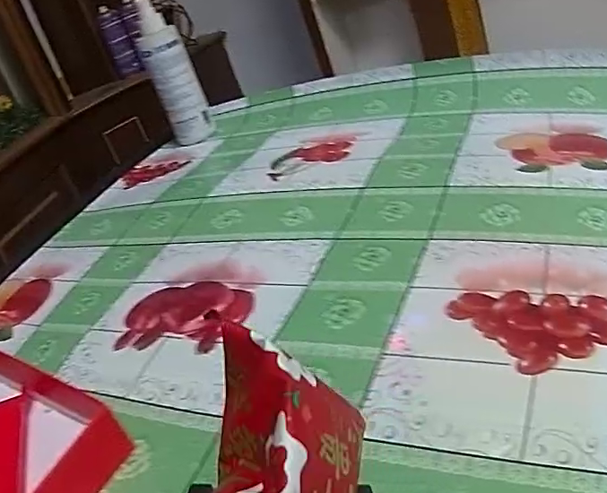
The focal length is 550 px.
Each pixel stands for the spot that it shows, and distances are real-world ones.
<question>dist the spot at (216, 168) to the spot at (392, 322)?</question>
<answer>0.293 meters</answer>
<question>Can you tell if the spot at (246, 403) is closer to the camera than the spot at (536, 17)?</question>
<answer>yes</answer>
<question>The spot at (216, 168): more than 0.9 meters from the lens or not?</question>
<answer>no</answer>
